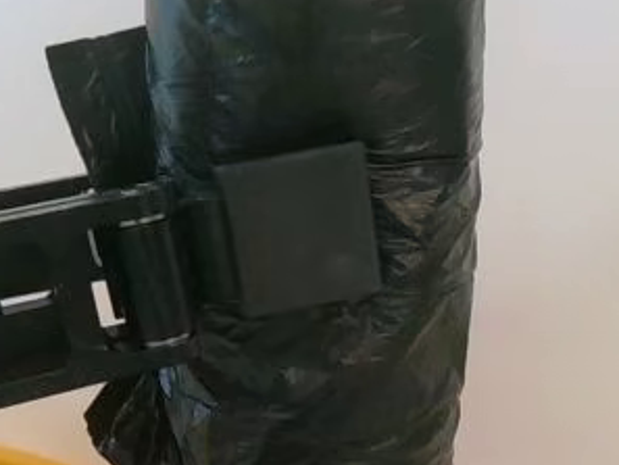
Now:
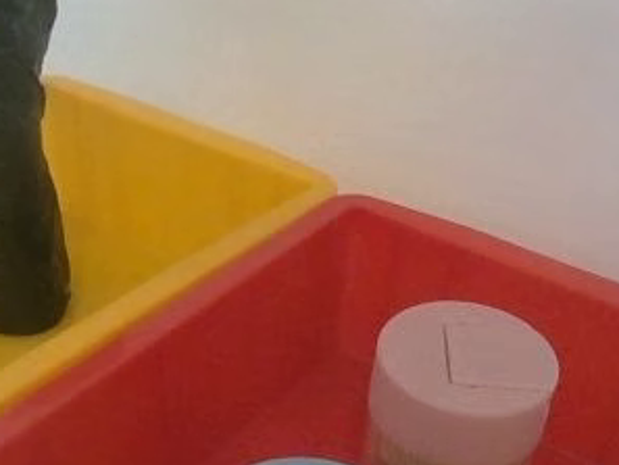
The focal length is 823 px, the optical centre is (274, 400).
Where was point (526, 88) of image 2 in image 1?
hidden
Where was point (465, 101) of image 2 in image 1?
hidden
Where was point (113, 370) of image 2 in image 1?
out of view
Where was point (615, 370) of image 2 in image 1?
out of view
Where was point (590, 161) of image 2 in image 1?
hidden
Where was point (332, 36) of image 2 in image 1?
hidden
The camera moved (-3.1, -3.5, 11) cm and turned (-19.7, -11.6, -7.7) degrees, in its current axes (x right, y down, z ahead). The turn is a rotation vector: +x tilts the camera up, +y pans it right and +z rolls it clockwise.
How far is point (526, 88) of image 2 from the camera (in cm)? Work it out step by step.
In image 1: hidden, so can't triangulate
Depth by eye ≈ 33.3 cm
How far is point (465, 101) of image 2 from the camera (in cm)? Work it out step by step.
In image 1: hidden, so can't triangulate
Depth by eye ≈ 34.8 cm
